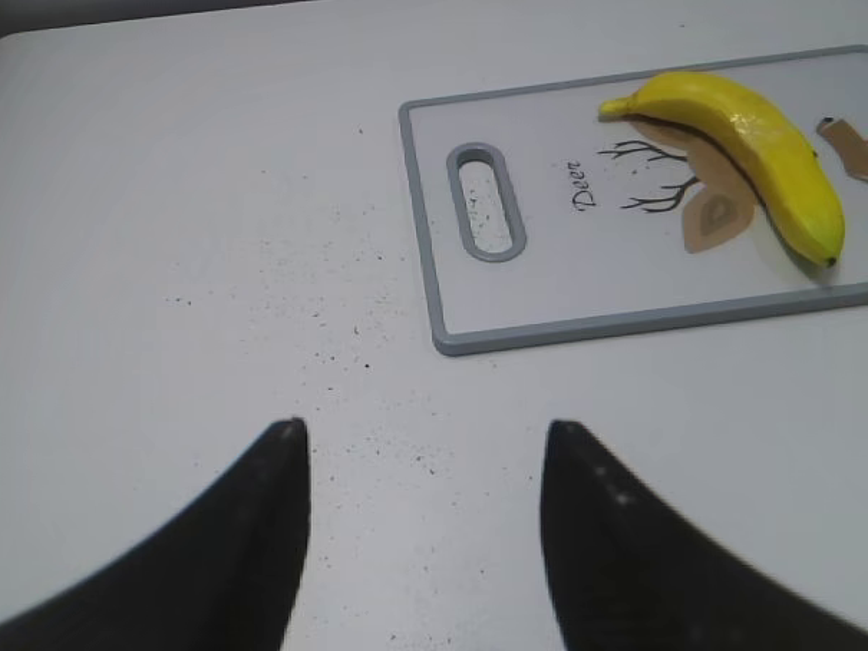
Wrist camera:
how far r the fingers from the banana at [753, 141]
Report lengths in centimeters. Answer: 40.5cm.
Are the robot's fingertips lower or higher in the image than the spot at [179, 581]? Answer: Higher.
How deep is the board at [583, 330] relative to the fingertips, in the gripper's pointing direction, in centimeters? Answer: 25.5cm.
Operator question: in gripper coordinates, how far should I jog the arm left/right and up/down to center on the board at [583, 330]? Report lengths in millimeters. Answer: 90mm to the right and 87mm down.
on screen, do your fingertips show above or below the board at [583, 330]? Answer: Below.
